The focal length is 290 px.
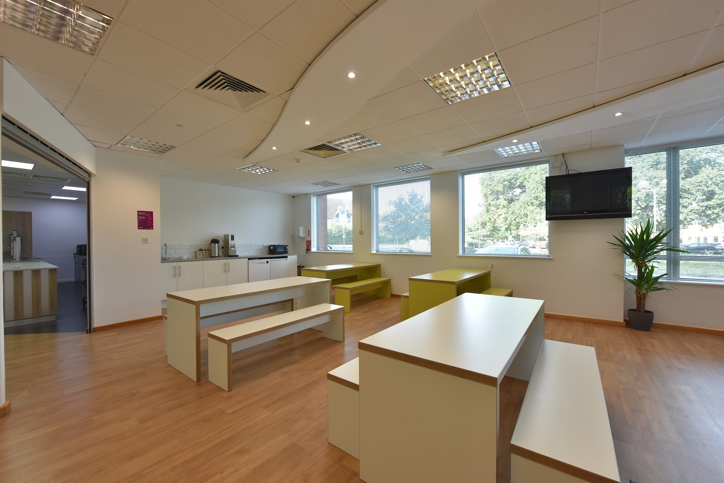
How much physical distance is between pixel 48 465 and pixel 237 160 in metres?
4.41

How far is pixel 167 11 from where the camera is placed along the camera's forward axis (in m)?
1.80

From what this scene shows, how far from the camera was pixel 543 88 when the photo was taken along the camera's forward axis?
2.70 metres

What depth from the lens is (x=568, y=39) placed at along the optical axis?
2.03 metres

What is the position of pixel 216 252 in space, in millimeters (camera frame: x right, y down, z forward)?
(-3458, 269, 6832)

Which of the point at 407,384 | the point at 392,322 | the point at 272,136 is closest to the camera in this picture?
the point at 407,384

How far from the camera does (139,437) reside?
1.98 metres

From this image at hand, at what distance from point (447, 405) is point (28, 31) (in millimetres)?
3497

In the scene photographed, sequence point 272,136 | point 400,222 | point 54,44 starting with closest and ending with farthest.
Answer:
1. point 54,44
2. point 272,136
3. point 400,222

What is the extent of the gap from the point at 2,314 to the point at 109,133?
106 inches

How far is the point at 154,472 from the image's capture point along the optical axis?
1.67 metres

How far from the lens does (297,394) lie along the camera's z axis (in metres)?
2.54

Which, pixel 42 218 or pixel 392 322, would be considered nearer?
pixel 392 322

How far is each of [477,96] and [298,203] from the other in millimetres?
6937

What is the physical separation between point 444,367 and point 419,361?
0.41 ft

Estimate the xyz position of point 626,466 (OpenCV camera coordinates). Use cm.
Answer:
(159, 135, 173)

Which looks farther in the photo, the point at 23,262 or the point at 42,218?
the point at 42,218

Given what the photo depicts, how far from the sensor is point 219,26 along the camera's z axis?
1929mm

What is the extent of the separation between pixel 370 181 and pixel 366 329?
3.98 meters

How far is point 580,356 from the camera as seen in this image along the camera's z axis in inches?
86.6

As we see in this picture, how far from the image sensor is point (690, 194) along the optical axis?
4.29 m

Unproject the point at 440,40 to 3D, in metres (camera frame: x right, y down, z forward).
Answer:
(0.56, -1.44, 2.06)

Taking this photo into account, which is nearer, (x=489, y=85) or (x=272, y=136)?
(x=489, y=85)
